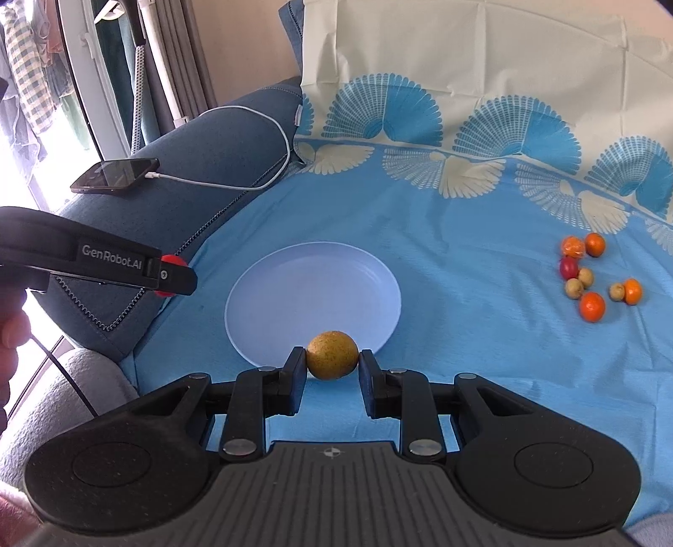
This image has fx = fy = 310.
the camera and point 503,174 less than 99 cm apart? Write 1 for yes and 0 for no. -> 1
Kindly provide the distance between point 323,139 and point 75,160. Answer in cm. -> 201.9 cm
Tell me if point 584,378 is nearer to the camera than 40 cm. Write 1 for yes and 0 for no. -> 1
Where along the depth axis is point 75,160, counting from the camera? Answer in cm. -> 149.9 cm
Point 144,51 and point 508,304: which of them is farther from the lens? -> point 144,51
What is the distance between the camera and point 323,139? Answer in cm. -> 64.7 cm
